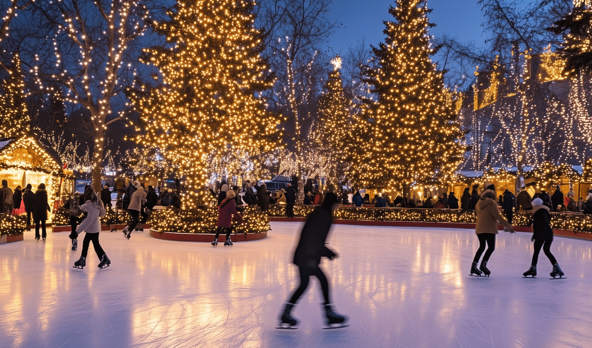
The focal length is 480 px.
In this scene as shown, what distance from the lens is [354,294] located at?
25.8 feet

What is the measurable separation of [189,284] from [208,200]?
9.53 metres

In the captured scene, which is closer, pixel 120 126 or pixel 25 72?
pixel 25 72

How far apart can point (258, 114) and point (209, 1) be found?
16.3 ft

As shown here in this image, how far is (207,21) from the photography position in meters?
16.8

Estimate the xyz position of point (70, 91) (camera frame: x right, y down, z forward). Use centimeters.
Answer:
(-946, -349, 2033)

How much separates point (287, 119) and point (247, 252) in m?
8.88

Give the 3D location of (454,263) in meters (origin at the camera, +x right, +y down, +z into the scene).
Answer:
(3.75, 2.13, 11.47)

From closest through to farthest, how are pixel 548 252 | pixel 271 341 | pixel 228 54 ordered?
pixel 271 341, pixel 548 252, pixel 228 54

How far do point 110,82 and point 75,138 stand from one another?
39.7m

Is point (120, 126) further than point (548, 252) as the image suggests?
Yes

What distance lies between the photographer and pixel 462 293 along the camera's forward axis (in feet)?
26.5

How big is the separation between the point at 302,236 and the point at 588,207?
19.6 metres

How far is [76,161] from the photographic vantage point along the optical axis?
196ft

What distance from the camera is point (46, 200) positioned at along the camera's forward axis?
1476 centimetres

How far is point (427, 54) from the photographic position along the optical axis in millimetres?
29406

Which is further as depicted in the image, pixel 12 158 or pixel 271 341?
pixel 12 158

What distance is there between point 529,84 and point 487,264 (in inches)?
741

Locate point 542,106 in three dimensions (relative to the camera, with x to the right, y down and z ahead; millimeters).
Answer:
(14858, -4080, 29141)

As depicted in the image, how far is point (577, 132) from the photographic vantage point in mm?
32938

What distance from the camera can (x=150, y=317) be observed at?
621 cm

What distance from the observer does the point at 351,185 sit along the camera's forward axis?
34.5 metres

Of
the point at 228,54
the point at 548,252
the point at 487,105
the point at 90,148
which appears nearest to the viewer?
the point at 548,252
